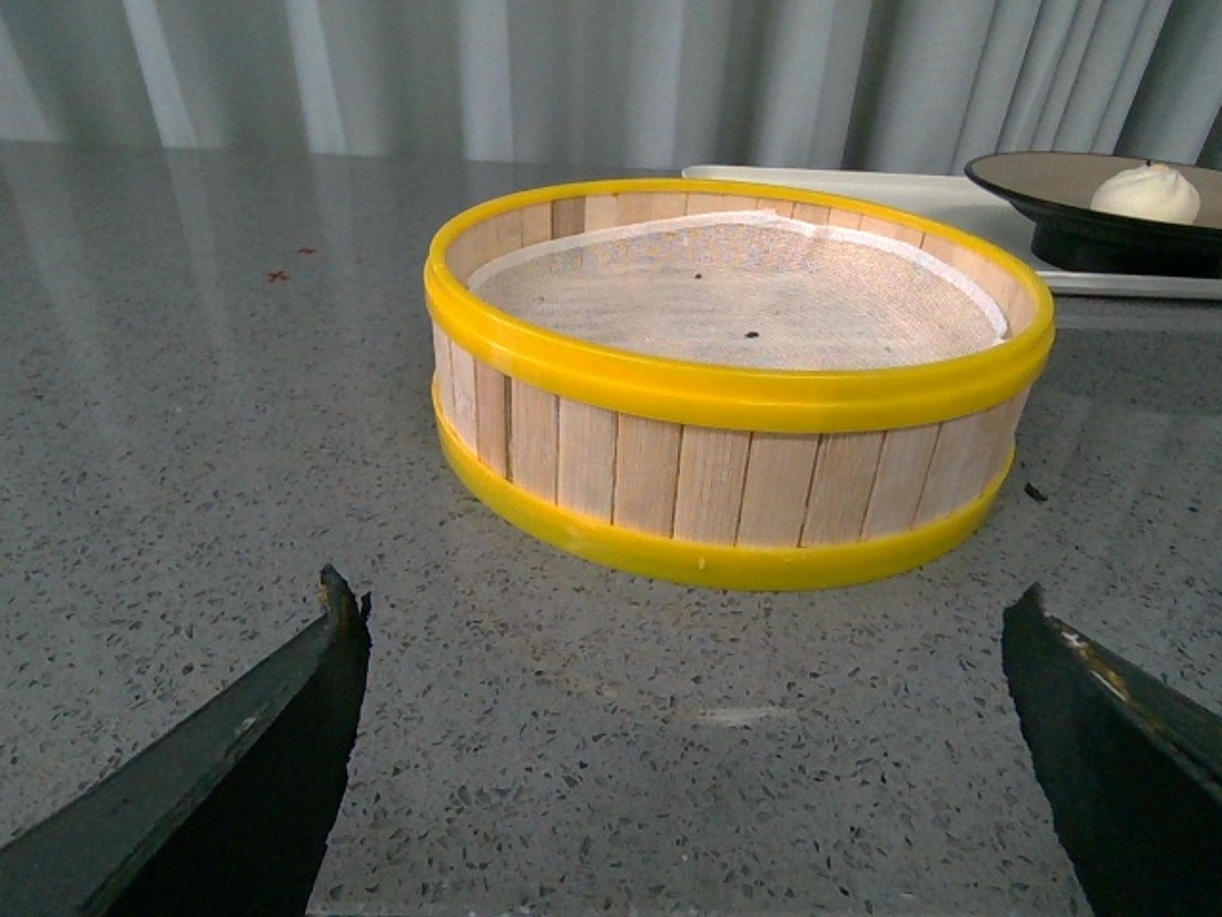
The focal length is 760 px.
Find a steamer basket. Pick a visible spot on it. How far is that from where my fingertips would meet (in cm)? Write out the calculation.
Where the fingertips would meet: at (676, 630), depth ≈ 10.2 cm
Steamer basket: at (694, 472), depth ≈ 20.1 cm
Forward = object depth - fingertip depth = 20.1 - 10.2 = 9.9 cm
Right of the fingertips ≈ 1.3 cm
Down from the fingertips ≈ -2.1 cm
Straight-line distance = √(forward² + right² + down²) = √(9.9² + 1.3² + (-2.1)²) = 10.2 cm
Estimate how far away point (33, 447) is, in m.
0.264
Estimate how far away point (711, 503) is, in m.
0.205
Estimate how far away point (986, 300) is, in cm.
29.5
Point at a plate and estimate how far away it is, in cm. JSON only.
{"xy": [1066, 247], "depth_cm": 46.9}
